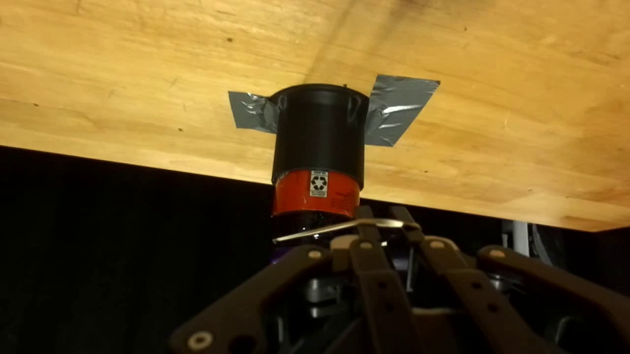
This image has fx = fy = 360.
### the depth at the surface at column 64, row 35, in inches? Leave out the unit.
9.7

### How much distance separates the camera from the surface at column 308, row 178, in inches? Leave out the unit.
10.8

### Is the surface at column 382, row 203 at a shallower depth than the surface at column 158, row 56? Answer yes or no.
No

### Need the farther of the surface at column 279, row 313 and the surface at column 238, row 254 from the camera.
surface at column 238, row 254

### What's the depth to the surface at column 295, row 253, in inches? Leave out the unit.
4.7

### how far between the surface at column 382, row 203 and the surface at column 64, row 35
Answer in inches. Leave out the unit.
19.1

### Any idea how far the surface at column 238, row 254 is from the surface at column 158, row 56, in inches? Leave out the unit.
18.7

